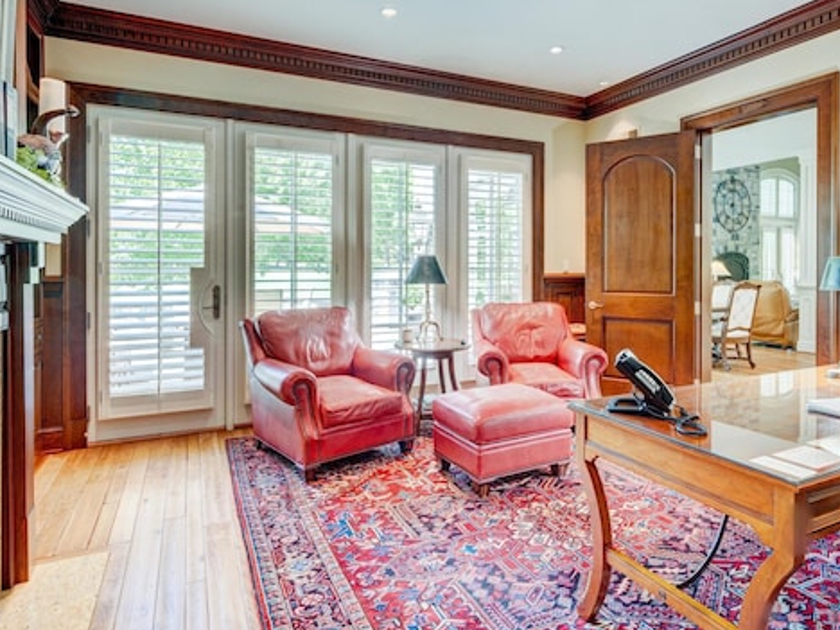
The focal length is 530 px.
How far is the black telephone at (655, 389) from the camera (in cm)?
172.4
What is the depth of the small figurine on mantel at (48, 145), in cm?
199.7
